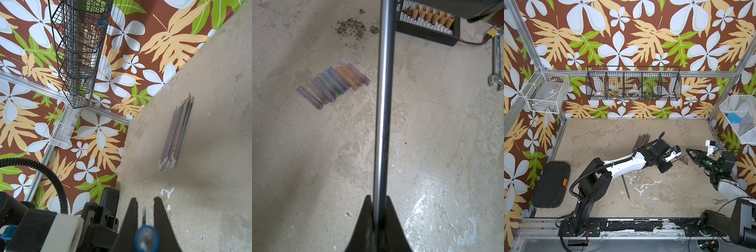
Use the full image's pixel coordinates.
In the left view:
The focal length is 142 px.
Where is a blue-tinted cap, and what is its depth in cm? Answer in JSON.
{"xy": [146, 239], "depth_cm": 6.2}
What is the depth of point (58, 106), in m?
0.894
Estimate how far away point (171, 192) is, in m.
0.357
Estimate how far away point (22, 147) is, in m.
0.759
